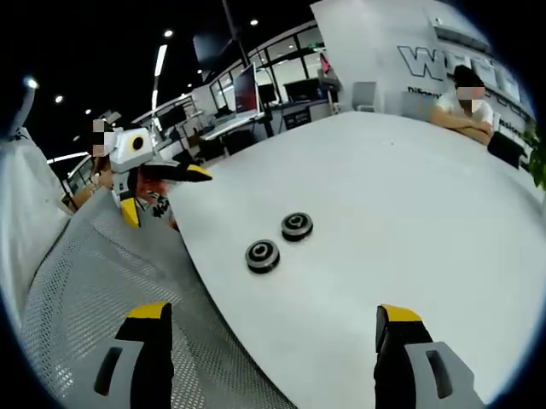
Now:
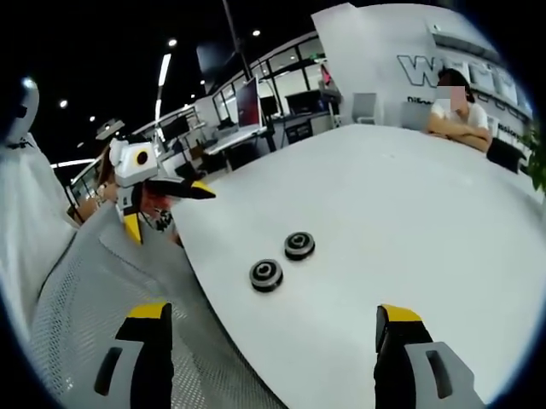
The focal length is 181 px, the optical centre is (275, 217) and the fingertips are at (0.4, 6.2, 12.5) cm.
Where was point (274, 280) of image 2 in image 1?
[270, 261]
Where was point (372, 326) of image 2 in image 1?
[372, 325]
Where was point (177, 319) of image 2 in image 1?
[174, 305]
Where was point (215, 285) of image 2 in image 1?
[211, 269]
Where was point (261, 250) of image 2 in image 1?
[258, 232]
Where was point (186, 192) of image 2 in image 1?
[182, 176]
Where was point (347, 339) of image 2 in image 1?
[346, 326]
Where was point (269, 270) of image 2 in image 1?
[265, 251]
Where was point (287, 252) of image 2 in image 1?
[284, 233]
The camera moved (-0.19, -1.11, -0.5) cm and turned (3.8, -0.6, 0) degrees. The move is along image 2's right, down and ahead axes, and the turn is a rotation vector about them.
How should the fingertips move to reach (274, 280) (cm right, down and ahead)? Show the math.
Same point in image 1: (270, 261)
Lens distortion: small
Corrected for the turn = (270, 261) rotated by (-3.8, 0.6, 0) degrees = (272, 274)
Disparity in y = 274 − 280 = -6 px, too small to triangulate
Estimated depth ≈ 20.6 cm
Right of the camera ≈ -0.1 cm
Down from the camera ≈ 7.5 cm
Offset = (right, down, depth) − fingertips = (-0.1, 7.5, 20.6) − (0.4, 6.2, 12.5) = (-0.5, 1.3, 8.1) cm
Between the fingers? no
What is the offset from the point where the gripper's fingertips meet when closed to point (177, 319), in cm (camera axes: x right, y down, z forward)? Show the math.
Same point in image 1: (174, 305)
Lens distortion: too large to triangulate
Estimated depth ≈ 18.8 cm
Right of the camera ≈ -13.1 cm
Down from the camera ≈ 13.7 cm
Offset = (right, down, depth) − fingertips = (-13.1, 13.7, 18.8) − (0.4, 6.2, 12.5) = (-13.5, 7.5, 6.3) cm
Between the fingers? no
